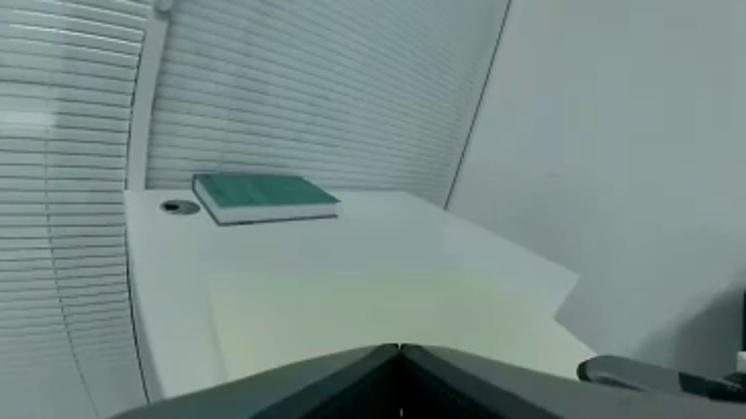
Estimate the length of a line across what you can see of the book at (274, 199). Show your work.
Physical size ~ 26.8 cm
Opposite edges: (199, 199), (336, 199)
Size in pixels = 336 - 199 = 137 px
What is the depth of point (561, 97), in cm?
105.4
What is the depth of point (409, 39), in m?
0.84
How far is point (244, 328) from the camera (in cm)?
27.4
